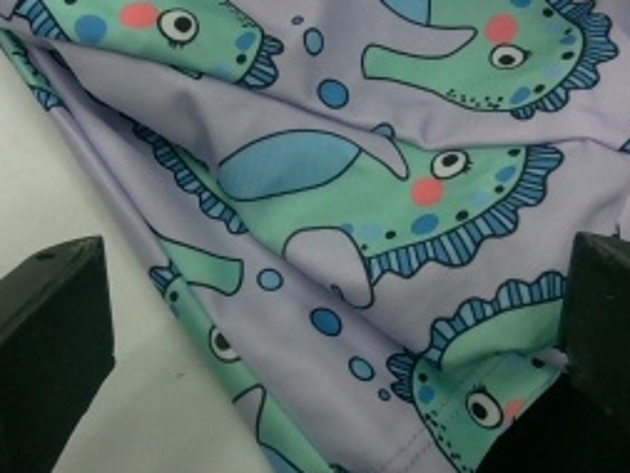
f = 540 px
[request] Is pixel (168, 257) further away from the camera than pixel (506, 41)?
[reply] no
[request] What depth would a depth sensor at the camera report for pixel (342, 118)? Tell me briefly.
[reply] Estimated at 13.3 cm.
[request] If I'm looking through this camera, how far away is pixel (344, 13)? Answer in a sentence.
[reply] The depth is 13.7 cm.
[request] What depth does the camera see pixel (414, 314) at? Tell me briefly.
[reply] Roughly 12.0 cm.
